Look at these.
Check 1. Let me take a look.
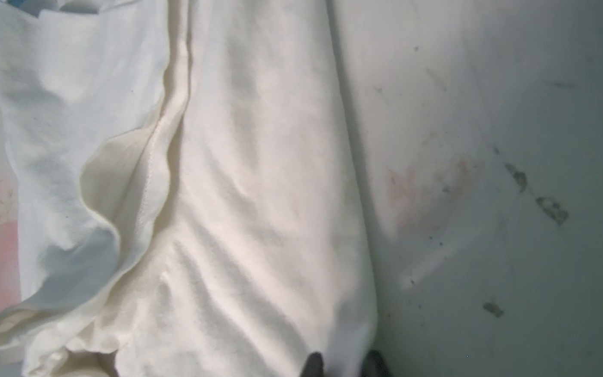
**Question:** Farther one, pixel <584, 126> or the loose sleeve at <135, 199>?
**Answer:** The loose sleeve at <135, 199>.

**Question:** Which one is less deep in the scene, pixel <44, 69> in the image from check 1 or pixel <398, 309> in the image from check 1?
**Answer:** Pixel <398, 309> in the image from check 1.

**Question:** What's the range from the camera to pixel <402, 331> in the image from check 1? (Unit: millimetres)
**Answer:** 94 mm.

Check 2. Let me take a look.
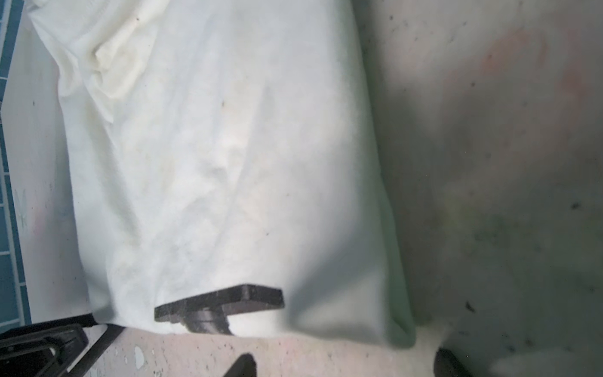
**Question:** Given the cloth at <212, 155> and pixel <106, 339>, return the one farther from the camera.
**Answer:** Pixel <106, 339>.

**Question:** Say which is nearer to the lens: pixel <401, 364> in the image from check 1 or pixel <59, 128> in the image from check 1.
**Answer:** Pixel <401, 364> in the image from check 1.

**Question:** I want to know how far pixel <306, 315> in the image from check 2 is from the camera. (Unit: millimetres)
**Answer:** 100 mm.

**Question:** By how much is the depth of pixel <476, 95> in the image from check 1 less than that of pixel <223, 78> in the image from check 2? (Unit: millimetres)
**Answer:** 40 mm.

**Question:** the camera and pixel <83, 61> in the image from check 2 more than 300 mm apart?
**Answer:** Nope.

